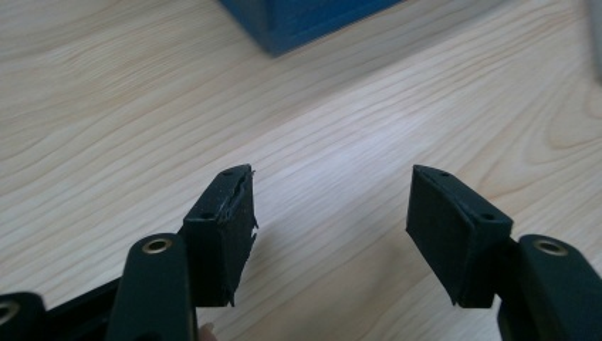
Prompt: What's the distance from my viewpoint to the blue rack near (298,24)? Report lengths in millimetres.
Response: approximately 158mm

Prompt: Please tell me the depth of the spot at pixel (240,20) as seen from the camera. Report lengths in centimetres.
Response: approximately 17.4cm

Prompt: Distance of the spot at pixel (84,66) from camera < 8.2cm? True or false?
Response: false

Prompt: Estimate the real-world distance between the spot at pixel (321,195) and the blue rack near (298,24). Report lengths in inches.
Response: approximately 3.6in

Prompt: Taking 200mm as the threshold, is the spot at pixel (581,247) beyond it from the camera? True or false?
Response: false

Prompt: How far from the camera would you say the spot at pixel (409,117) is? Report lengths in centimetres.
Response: approximately 14.4cm

